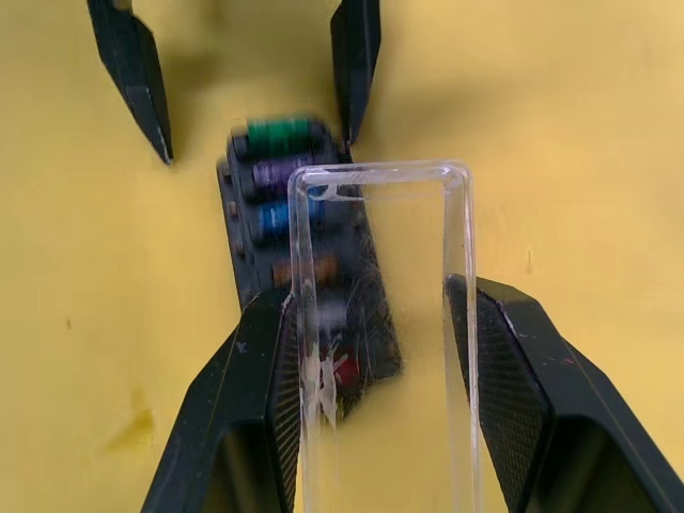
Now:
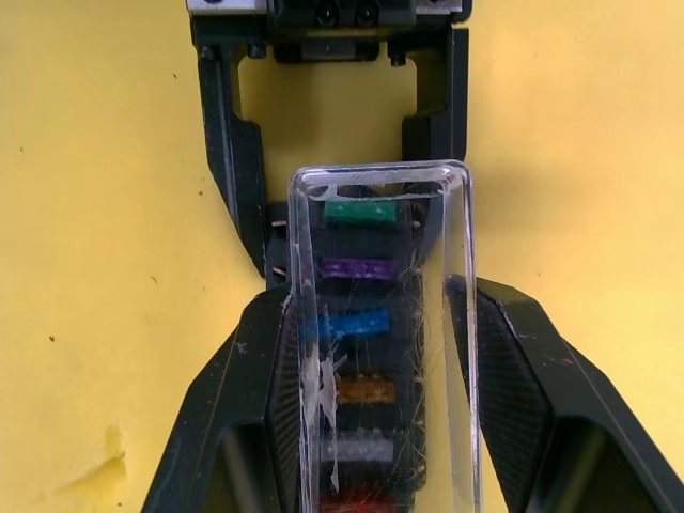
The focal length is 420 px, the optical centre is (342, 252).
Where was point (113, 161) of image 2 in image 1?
[96, 176]
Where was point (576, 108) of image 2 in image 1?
[478, 36]
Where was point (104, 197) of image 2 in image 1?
[94, 206]
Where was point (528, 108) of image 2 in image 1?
[436, 47]
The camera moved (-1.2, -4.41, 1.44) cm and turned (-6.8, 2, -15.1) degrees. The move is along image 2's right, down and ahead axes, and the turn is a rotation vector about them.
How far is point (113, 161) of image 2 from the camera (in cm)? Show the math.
Same point in image 1: (96, 176)
Lens distortion: small
Corrected for the turn = (96, 176) rotated by (6.8, -2, 15.1) degrees = (103, 53)
Parallax in y = 53 − 161 = -108 px
Pixels from centre = 53 − 252 = -199 px
Depth = (focal length × move down − pixels from centre × move ahead) / parallax = (420 × (-4.41) − (-199) × 1.44) / (-108) = (-1852.2 − (-286.56)) / (-108) = -1565.64 / (-108) = 14.5 cm
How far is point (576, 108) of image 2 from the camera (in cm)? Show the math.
Same point in image 1: (478, 36)
Lens distortion: small
Corrected for the turn = (478, 36) rotated by (6.8, -2, 15.1) degrees = (531, 17)
Parallax in y = 17 − 108 = -91 px
Pixels from centre = 17 − 252 = -235 px
Depth = (focal length × move down − pixels from centre × move ahead) / parallax = (420 × (-4.41) − (-235) × 1.44) / (-91) = (-1852.2 − (-338.4)) / (-91) = -1513.8 / (-91) = 16.6 cm
